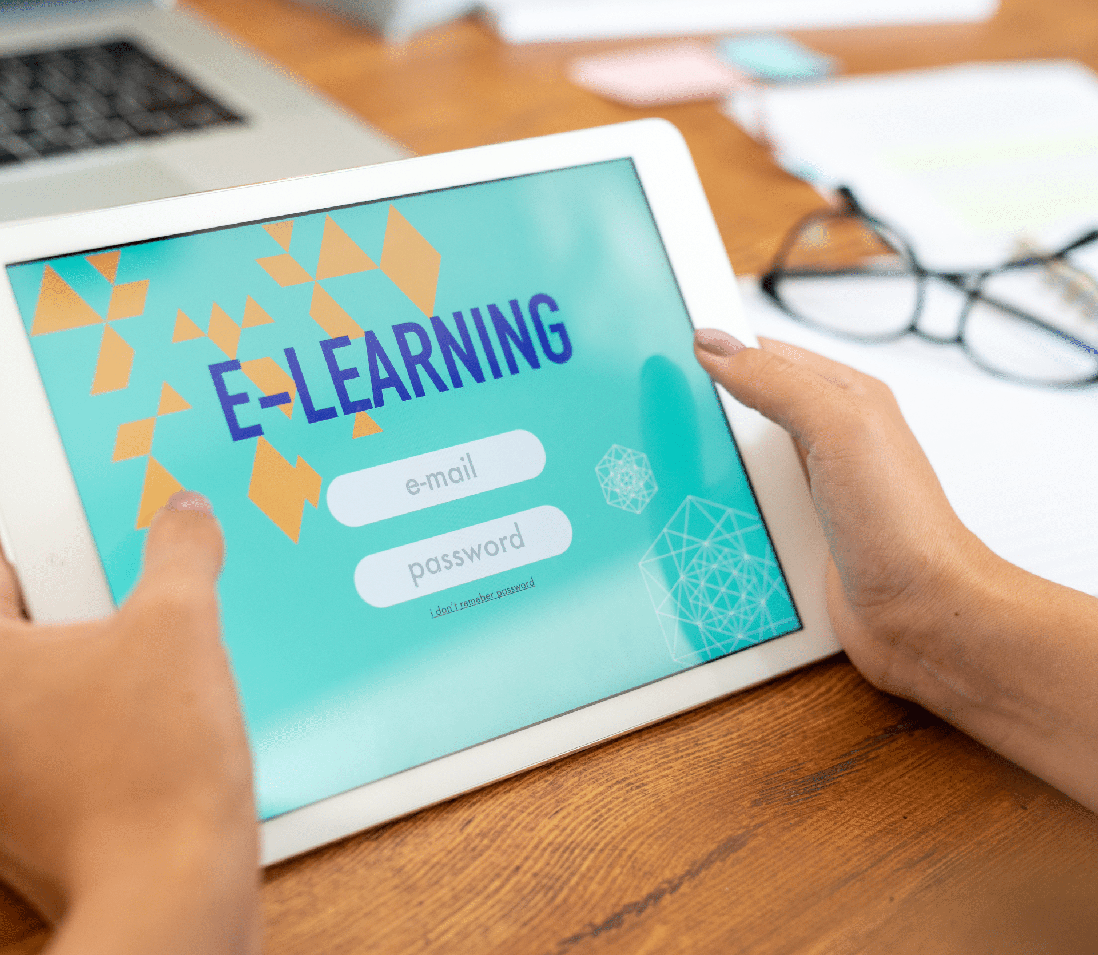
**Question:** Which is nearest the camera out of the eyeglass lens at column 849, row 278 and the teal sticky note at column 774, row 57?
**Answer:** The eyeglass lens is nearer the lens.

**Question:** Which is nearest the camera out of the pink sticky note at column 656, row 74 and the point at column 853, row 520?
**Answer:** The point at column 853, row 520 is nearer the lens.

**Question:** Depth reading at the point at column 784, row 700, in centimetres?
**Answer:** The point at column 784, row 700 sits about 33 cm away.

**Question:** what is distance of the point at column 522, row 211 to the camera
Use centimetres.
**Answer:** The point at column 522, row 211 sits about 34 cm away.

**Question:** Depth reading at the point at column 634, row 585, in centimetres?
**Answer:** 33 cm or so.

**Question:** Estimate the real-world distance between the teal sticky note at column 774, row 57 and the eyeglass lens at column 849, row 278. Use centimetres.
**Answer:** Roughly 18 cm in a straight line.

